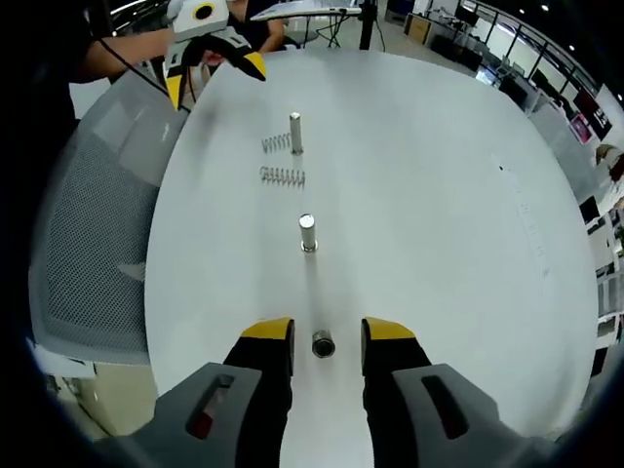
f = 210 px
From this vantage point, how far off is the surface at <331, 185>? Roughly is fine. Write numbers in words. twenty-three centimetres
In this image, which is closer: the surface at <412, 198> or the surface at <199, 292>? the surface at <199, 292>
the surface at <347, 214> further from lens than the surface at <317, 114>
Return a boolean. false
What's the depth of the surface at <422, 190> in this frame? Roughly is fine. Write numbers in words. twenty-four centimetres
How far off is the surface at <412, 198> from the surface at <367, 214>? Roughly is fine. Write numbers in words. seven centimetres
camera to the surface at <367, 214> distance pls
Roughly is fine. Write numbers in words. twenty-two centimetres
